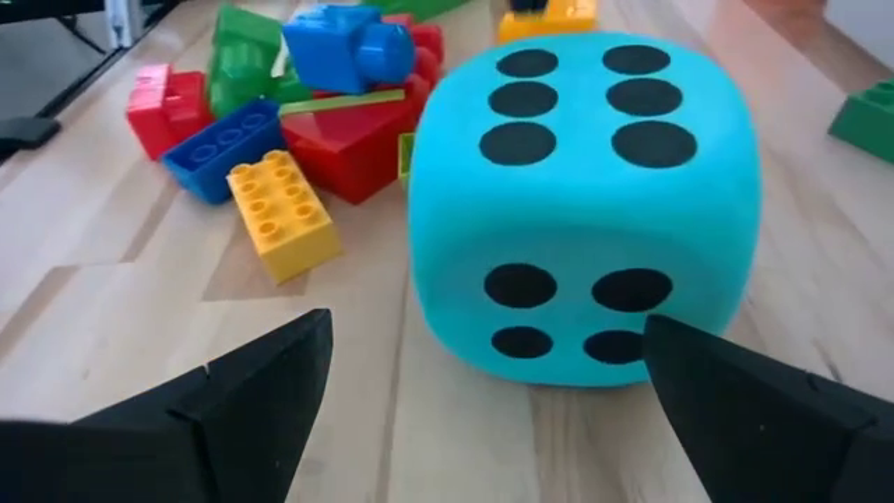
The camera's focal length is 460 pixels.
Query: Suppose I rotate this shot 90° counterclockwise to make it portrait. Will the die near (584, 180) sit higher or lower in the frame than the yellow brick near (287, 218)?
Result: higher
Query: Listing the yellow brick near (287, 218) and the die near (584, 180) by position from left to right, someone accidentally reversed the order. Which ended up first, the die near (584, 180) or the yellow brick near (287, 218)?
Result: the die
